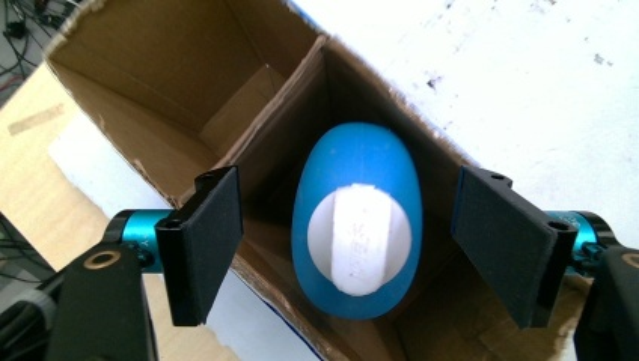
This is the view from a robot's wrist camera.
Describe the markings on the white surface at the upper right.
Small dark specks and smudges
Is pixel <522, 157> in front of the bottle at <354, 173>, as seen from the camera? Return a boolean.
false
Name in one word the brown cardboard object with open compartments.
Box
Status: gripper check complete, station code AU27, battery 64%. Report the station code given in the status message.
AU27
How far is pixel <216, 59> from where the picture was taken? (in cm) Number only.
25.1
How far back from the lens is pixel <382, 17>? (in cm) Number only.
30.6
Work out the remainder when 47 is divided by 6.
The remainder is 5
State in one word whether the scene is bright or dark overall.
Bright
